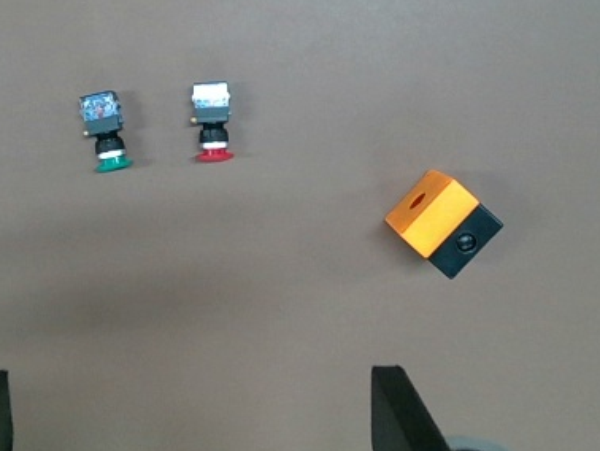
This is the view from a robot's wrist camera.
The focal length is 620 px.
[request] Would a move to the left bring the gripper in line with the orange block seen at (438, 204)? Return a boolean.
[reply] false
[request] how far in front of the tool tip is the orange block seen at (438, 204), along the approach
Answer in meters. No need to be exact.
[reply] about 0.39 m
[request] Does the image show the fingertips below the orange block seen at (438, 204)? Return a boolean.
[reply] true
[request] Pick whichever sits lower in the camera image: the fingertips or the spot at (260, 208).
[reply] the fingertips
